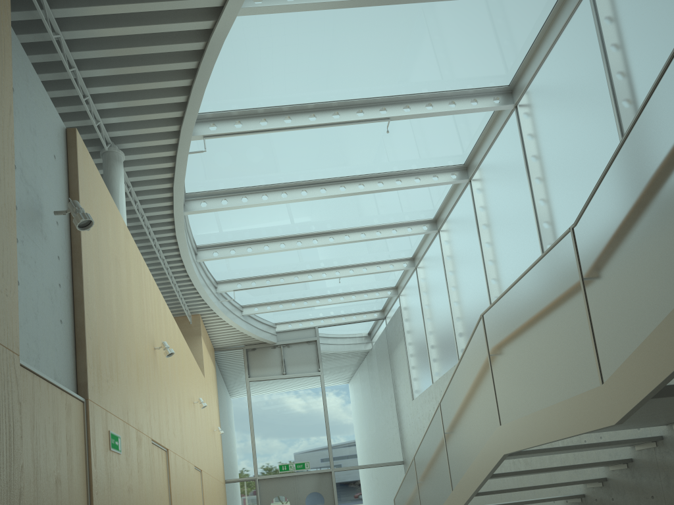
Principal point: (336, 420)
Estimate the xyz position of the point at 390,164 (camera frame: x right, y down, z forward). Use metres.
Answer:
(0.81, -3.83, 8.40)

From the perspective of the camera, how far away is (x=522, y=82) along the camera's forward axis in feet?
22.6

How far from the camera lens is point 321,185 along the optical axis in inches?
336

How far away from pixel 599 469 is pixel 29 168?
5778 mm

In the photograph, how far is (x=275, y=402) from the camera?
14.8 metres

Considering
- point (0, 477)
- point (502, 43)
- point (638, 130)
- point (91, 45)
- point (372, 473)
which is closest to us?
point (0, 477)

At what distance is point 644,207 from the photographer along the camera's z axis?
2800 millimetres

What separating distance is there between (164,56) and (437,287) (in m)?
6.83

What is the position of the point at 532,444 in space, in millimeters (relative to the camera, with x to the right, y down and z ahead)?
(1462, 183, 4189)

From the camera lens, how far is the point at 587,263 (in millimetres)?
3316

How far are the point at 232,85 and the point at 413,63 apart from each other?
208cm

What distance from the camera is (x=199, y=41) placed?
16.3 feet

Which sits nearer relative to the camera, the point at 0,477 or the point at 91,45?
the point at 0,477

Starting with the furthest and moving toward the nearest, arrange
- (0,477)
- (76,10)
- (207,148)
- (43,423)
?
(207,148)
(76,10)
(43,423)
(0,477)

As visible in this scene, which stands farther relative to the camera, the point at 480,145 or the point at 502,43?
the point at 480,145

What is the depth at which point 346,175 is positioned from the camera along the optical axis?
27.8 ft

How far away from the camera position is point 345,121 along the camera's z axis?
686 cm

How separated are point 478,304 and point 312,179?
10.6ft

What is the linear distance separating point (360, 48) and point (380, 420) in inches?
390

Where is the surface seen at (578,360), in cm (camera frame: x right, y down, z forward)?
(152, -37, 350)

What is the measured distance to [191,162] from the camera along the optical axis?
7442 mm

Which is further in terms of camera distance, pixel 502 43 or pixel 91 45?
pixel 502 43

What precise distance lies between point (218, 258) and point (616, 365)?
820 centimetres
